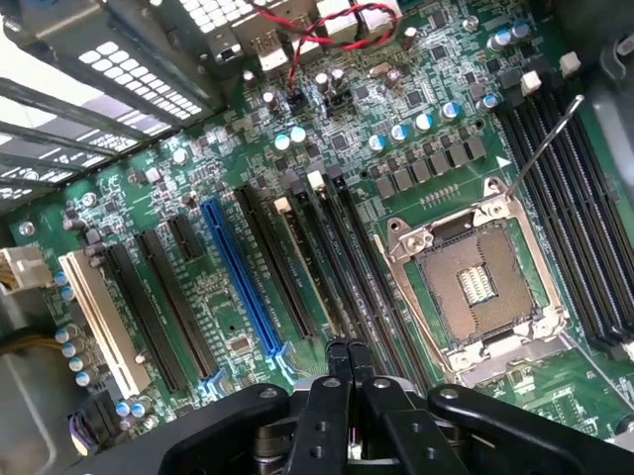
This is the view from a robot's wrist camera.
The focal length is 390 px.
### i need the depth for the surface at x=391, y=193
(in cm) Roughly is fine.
20

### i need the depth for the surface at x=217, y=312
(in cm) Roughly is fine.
22

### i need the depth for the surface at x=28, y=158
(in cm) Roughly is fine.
17

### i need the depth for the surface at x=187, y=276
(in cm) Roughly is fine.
22

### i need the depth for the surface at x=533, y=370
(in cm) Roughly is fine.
22

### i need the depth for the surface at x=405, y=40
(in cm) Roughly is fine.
20

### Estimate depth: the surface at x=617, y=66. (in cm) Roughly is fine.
18

